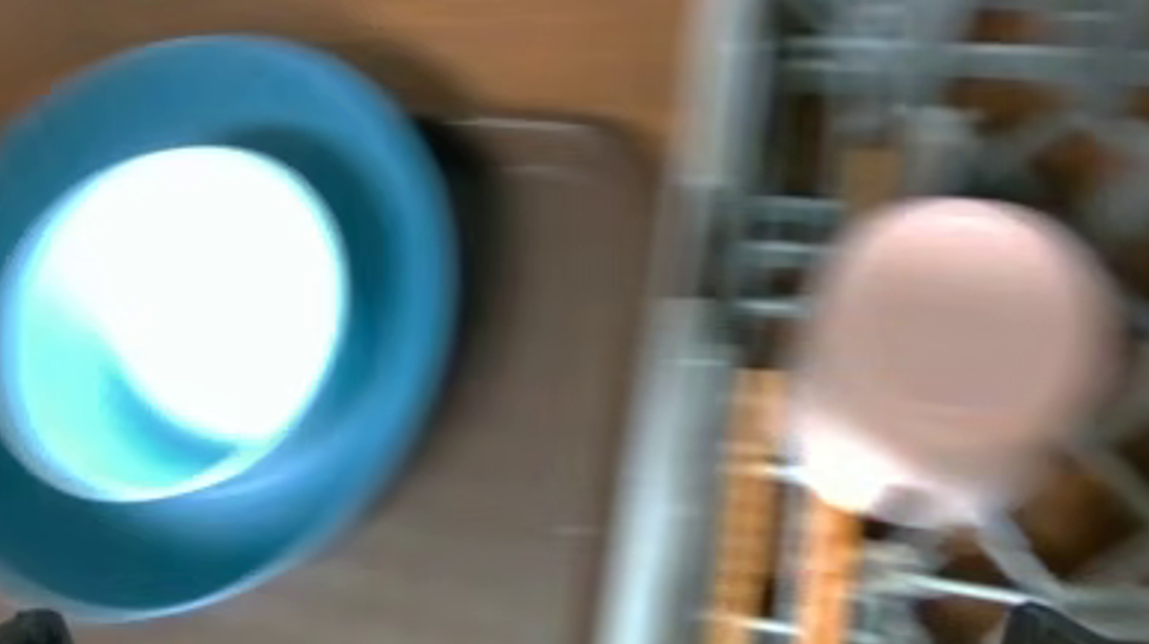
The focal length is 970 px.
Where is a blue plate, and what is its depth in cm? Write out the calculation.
Location: (126, 562)
Edge pixels: (100, 617), (272, 42)
Span in the image = sqrt((272 - 100)^2 + (617 - 42)^2) = 600 px
Physical span ≈ 19.9 cm
Depth = focal length * physical span / span in the image = 970 * 19.9 / 600 = 32.2 cm
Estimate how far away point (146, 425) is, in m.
0.352
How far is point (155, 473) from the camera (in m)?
0.331
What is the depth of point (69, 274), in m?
0.344
